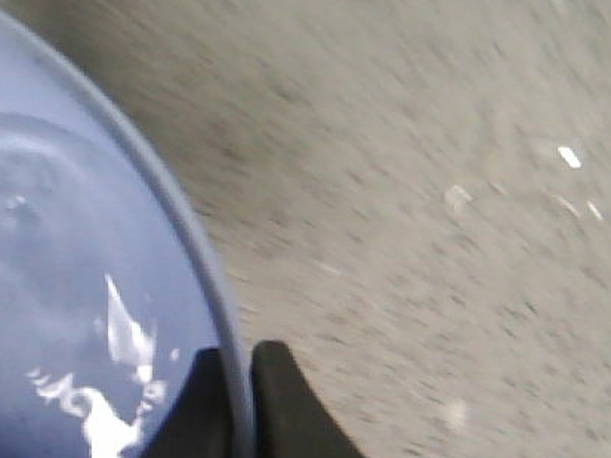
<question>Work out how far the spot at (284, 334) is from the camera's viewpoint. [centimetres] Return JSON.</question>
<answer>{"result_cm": 23.3}</answer>
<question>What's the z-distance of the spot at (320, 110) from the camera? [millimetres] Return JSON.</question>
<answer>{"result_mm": 235}</answer>
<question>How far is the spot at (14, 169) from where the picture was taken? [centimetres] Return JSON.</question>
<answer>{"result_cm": 16.6}</answer>
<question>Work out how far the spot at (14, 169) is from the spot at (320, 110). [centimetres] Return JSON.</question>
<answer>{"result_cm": 10.4}</answer>
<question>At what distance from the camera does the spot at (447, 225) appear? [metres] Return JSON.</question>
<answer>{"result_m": 0.229}</answer>
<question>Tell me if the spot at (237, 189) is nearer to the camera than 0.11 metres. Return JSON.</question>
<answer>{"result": false}</answer>
